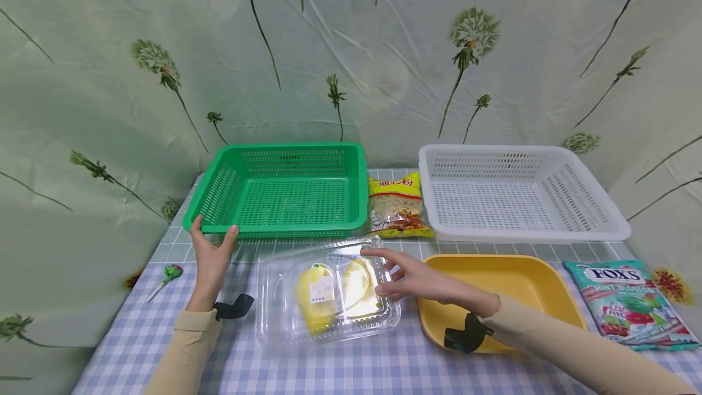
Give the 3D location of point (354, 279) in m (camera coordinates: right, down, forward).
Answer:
(0.000, 0.162, 0.456)

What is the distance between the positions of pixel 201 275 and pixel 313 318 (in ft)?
0.630

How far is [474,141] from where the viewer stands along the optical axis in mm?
632

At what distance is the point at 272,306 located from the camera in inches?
18.56

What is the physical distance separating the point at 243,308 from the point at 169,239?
0.956 ft

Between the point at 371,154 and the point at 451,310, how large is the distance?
0.449 metres

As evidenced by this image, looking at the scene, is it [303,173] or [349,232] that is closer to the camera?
[349,232]

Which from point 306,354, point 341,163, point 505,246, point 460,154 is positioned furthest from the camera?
point 341,163

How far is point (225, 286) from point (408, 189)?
44.7 cm

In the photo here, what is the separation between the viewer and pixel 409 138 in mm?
656

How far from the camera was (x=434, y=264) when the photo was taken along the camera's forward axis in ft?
1.517

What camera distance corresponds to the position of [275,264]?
1.737 feet

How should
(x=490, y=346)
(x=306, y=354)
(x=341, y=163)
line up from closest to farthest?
(x=490, y=346) < (x=306, y=354) < (x=341, y=163)

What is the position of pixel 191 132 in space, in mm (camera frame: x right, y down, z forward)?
(-411, -181, 644)

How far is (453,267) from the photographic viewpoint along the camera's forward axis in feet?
1.516

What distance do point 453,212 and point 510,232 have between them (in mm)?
126

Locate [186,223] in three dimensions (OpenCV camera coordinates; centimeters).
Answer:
(-31.2, 5.2, 47.5)

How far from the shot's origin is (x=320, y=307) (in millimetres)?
403

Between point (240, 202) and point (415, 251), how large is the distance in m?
0.434

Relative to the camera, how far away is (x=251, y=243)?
0.564m

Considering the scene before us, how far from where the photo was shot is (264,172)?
728mm

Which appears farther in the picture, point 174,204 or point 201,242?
point 174,204

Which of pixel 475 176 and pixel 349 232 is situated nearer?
pixel 349 232
